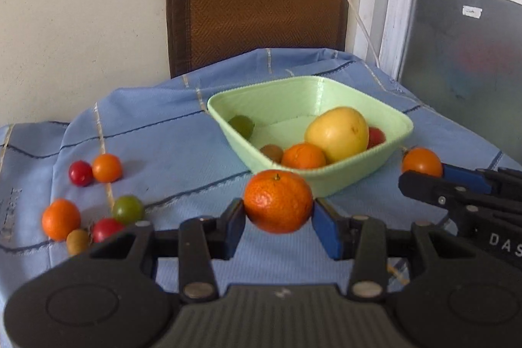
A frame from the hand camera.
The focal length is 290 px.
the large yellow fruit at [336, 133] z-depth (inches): 9.6
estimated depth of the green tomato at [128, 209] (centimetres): 19.1
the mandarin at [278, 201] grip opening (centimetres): 3.5
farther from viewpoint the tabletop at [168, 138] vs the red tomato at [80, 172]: tabletop
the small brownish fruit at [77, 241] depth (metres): 0.159
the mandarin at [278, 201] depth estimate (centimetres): 13.4
